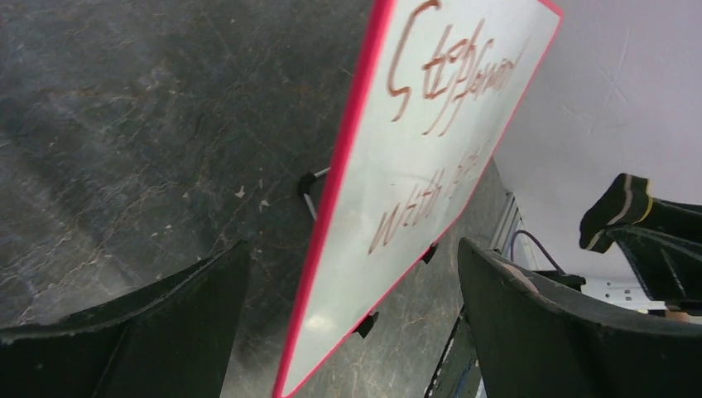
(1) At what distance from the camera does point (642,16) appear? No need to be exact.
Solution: The camera is 59 centimetres from point (642,16).
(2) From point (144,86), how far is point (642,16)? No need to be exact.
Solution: My estimate is 75 centimetres.
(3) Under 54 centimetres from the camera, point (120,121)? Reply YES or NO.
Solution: YES
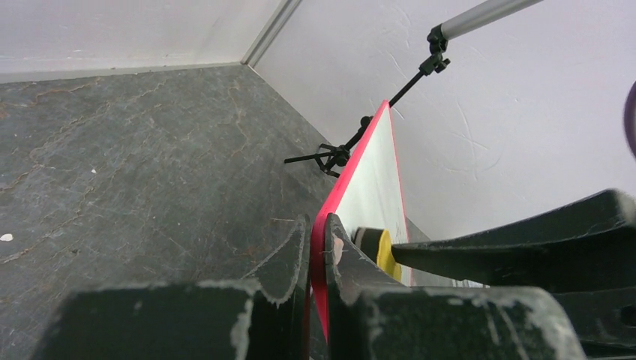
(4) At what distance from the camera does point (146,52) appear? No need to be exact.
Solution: The camera is 50 centimetres from point (146,52).
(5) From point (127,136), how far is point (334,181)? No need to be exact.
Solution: My estimate is 40 centimetres.
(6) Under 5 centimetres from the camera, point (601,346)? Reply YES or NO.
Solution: NO
